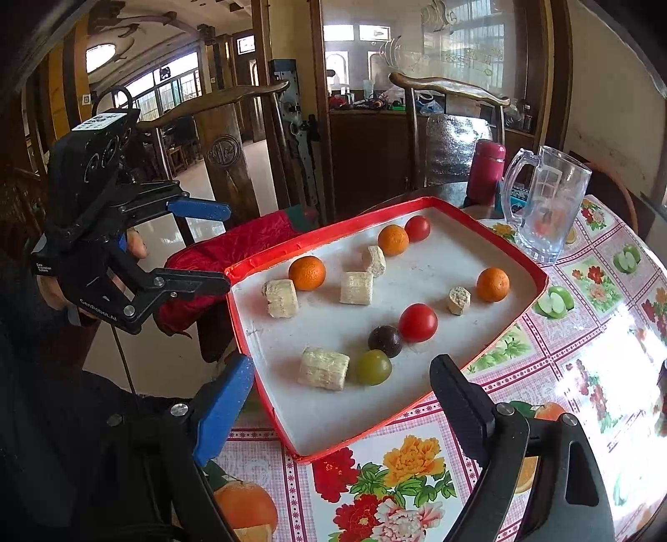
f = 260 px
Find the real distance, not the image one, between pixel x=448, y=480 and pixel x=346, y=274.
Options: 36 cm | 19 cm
19 cm

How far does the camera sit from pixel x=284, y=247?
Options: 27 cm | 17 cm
27 cm

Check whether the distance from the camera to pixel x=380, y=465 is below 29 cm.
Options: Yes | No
Yes

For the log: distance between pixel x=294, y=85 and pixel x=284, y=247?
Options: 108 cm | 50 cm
108 cm

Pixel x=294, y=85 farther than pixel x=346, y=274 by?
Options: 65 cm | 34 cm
65 cm

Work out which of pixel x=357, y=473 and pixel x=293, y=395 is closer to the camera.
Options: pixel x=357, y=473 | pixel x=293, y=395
pixel x=357, y=473

